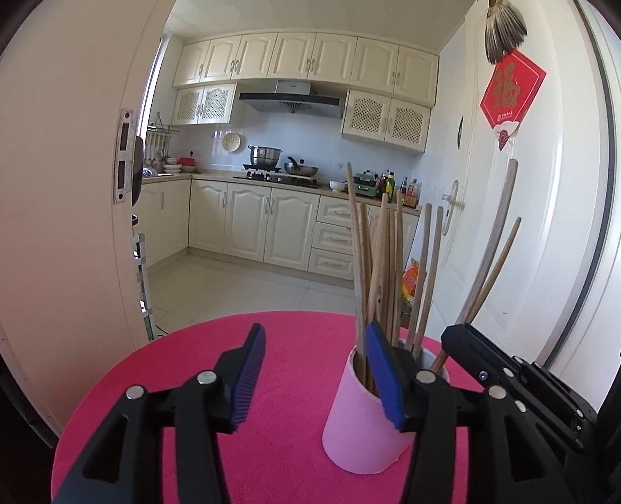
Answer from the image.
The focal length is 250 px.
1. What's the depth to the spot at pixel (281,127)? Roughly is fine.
8 feet
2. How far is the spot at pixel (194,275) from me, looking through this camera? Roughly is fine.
6 feet
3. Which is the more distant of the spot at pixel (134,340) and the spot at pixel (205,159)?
the spot at pixel (205,159)
